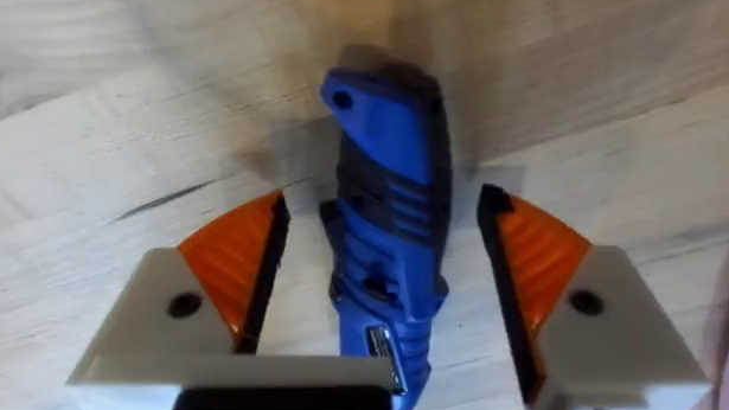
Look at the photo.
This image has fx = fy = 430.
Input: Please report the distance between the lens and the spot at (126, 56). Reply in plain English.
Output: The distance between the lens and the spot at (126, 56) is 0.176 meters.
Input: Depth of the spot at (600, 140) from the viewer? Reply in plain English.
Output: The spot at (600, 140) appears at a camera distance of 0.195 meters.
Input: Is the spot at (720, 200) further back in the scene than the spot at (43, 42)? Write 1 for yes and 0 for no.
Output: 1
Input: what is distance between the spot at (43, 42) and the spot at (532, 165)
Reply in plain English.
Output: Taking depth into account, the spot at (43, 42) and the spot at (532, 165) are 0.213 meters apart.
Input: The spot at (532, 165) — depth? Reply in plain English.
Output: Along the camera's viewing axis, the spot at (532, 165) is 0.202 meters out.
